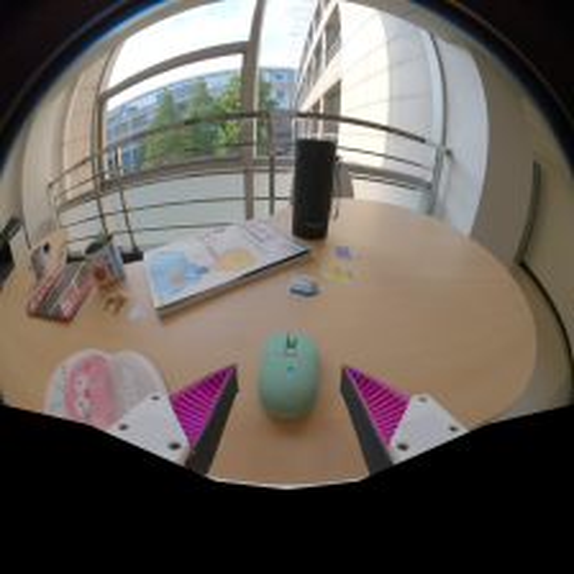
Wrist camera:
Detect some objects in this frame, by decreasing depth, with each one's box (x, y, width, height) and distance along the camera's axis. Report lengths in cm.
- black tumbler: [292, 138, 44, 100]; 40.7 cm
- yellow sticker: [323, 266, 31, 18]; 37.2 cm
- magazine: [144, 220, 166, 95]; 34.9 cm
- green computer mouse: [259, 331, 59, 87]; 19.8 cm

